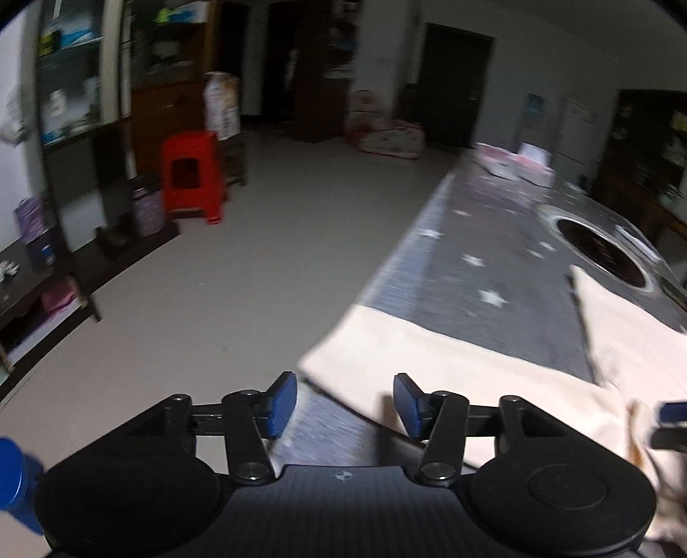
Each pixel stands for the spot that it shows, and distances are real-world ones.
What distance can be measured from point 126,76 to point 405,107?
374.8cm

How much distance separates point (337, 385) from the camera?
18.1cm

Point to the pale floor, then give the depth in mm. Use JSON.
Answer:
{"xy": [258, 257], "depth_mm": 1474}

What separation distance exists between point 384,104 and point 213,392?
12.987 feet

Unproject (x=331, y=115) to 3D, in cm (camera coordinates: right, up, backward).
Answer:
(-17.4, 232.2, -349.1)

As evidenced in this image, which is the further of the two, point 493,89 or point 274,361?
point 493,89

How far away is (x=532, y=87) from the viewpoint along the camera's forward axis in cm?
318.4

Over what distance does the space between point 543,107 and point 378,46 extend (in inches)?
97.30

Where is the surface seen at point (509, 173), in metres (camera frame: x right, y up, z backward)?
(0.420, 0.329, -0.690)

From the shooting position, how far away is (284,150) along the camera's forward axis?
3083 millimetres

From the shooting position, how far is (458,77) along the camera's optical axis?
3581 mm

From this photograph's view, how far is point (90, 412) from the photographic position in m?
0.73

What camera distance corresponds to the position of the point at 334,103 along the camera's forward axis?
341.7 cm

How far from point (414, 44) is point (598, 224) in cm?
438.8

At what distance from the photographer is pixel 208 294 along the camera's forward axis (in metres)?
1.23

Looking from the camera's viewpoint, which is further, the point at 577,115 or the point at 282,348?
the point at 577,115

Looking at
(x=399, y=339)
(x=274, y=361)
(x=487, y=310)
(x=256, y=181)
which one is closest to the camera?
(x=399, y=339)

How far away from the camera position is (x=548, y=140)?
3487 millimetres
